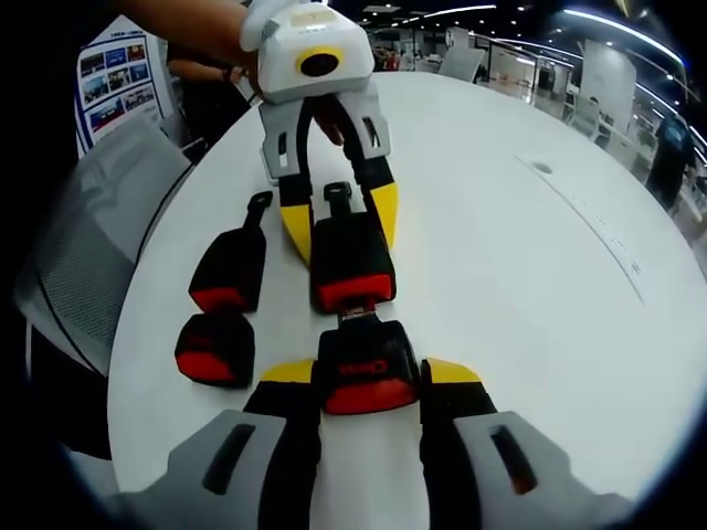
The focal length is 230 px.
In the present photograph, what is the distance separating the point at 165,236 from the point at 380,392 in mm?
353

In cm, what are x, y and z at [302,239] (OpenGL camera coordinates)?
(-4.5, 1.6, -17.9)

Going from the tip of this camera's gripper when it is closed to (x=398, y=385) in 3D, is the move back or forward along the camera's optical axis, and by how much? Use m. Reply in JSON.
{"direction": "back", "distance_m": 0.029}

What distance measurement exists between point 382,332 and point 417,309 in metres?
0.057

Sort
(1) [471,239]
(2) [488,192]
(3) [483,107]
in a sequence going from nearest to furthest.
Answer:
(1) [471,239] < (2) [488,192] < (3) [483,107]

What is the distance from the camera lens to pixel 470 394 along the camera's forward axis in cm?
7.2

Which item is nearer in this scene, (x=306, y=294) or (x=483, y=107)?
(x=306, y=294)

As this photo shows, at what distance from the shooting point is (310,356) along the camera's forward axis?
14.8cm

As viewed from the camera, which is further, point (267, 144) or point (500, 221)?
point (500, 221)

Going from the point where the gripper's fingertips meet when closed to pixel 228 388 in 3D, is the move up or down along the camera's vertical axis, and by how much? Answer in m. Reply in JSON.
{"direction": "down", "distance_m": 0.031}

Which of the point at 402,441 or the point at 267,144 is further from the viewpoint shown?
the point at 267,144

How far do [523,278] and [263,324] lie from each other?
0.223m

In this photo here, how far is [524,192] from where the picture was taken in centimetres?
25.5

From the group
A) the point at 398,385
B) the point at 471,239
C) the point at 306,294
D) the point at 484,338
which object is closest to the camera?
the point at 398,385

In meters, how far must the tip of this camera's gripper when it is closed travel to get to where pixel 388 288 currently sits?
0.053

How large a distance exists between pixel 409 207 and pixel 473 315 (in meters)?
0.134

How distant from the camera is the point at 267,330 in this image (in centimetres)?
16.2

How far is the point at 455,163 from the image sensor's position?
0.304m

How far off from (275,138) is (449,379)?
18.4 cm

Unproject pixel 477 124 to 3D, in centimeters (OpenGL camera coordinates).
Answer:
(28.3, 32.7, -44.1)

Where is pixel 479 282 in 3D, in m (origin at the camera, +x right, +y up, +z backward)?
(0.099, -0.018, -0.175)

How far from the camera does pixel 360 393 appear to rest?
96 millimetres

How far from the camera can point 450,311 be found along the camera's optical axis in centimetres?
16.1

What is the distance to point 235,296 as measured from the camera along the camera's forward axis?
0.150 metres

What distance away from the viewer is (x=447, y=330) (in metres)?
0.152

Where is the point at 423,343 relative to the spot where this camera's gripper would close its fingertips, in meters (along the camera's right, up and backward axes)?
(0.039, 0.005, -0.022)

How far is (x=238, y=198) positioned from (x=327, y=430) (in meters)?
0.299
